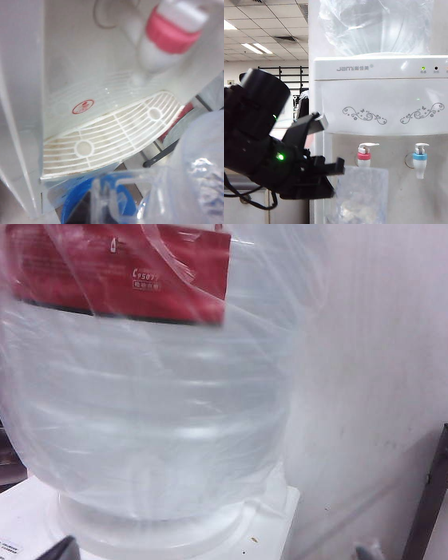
**in my own camera frame should I move up or down so I'm pointing straight at the red label at [117, 262]
Tell me briefly.**
That's a move up.

**is the dark metal rack at [445, 497] more right than the gripper fingers**
yes

**From the fingertips, how far forward (along the gripper axis) is the dark metal rack at [445, 497], in millimetres? Tell me briefly.**
About 252 millimeters, forward only.

**Left or right: where is the red label at [117, 262] relative to the jaws? Tell me briefly.**
Should be left.

**How far must the jaws travel forward to reach the level of the red label at [117, 262], in millimetres? Tell me briefly.**
Roughly 157 millimeters ahead of the tips.

